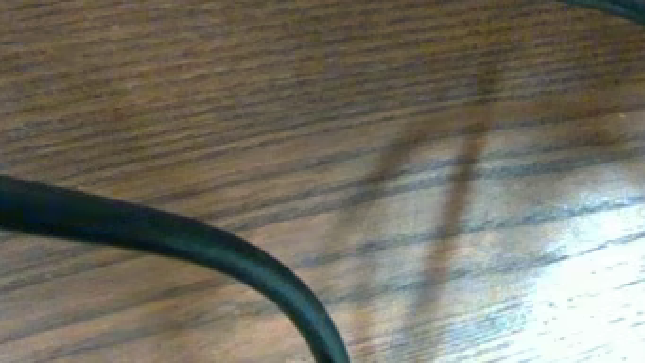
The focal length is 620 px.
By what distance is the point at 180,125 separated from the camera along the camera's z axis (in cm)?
10.8

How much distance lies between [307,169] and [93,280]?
4.3 cm

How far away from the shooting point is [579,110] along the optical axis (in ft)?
0.429

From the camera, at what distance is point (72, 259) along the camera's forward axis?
0.107 metres

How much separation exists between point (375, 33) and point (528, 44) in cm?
3.4

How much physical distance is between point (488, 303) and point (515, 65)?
0.170 ft

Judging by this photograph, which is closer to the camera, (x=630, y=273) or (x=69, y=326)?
(x=69, y=326)

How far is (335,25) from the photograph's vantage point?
112 mm

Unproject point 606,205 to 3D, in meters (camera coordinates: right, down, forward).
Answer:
(0.065, 0.005, 0.138)

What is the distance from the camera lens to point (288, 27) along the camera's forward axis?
4.33 inches

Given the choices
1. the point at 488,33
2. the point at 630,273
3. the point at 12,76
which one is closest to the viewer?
the point at 12,76

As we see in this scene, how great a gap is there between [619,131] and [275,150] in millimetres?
78

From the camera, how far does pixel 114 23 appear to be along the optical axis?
0.335 feet

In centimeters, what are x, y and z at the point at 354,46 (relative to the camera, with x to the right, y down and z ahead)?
(0.6, -2.5, 11.4)

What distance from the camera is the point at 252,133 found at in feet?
0.367

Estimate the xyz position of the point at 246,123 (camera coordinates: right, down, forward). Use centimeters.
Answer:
(-1.3, -1.0, 11.1)

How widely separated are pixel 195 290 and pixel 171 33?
46mm

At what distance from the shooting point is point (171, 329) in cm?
11.4

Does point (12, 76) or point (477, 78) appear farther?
point (477, 78)

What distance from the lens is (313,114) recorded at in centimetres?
11.4

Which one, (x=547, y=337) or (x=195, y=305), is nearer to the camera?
(x=195, y=305)

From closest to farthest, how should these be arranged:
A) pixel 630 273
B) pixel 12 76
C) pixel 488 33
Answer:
pixel 12 76 → pixel 488 33 → pixel 630 273
